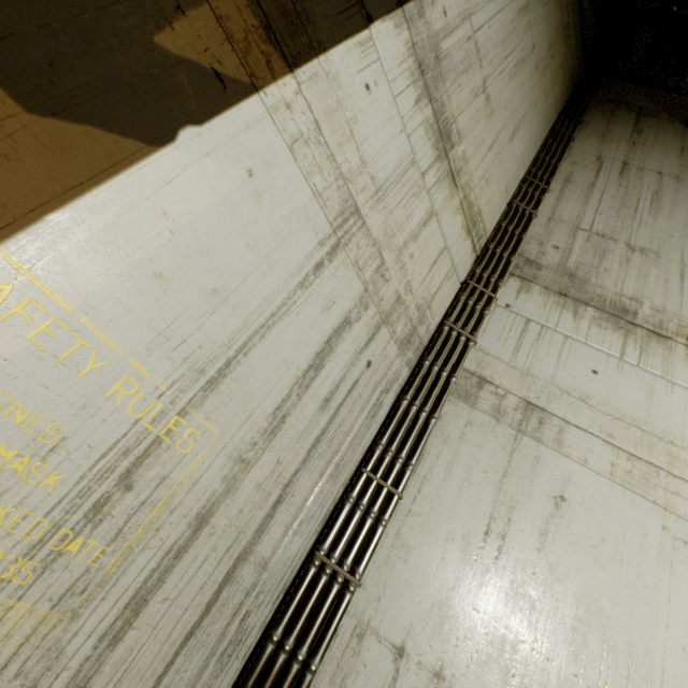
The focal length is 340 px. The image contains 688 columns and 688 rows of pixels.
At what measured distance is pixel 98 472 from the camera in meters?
1.30

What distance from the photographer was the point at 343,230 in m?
2.13

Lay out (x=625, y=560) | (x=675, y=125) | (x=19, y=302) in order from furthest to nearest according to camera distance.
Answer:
1. (x=675, y=125)
2. (x=625, y=560)
3. (x=19, y=302)

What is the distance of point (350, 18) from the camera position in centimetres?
205

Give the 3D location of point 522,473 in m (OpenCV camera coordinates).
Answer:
(1.26, 0.91, 2.43)

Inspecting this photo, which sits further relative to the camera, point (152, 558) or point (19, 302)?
point (152, 558)

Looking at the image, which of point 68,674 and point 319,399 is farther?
point 319,399

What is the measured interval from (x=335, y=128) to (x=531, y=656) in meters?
3.19

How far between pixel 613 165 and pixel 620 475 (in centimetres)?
424

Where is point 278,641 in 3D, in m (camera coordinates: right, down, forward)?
(-0.35, 1.60, 1.85)

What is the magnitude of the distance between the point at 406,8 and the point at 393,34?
29 cm

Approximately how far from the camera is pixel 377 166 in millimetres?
2318

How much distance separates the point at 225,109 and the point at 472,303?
243 cm

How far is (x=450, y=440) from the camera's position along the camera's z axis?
8.32ft

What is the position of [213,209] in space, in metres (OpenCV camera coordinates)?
(-0.59, -0.60, 1.54)

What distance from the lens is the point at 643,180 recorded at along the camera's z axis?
4.39 meters

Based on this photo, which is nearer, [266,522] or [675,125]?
[266,522]

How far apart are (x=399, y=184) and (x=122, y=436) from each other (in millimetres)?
2297

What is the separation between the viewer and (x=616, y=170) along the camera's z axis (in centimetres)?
450

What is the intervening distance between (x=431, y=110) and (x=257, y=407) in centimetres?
265

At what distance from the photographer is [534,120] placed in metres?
4.47

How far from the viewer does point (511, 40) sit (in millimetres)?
3752

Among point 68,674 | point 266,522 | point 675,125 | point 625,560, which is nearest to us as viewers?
point 68,674
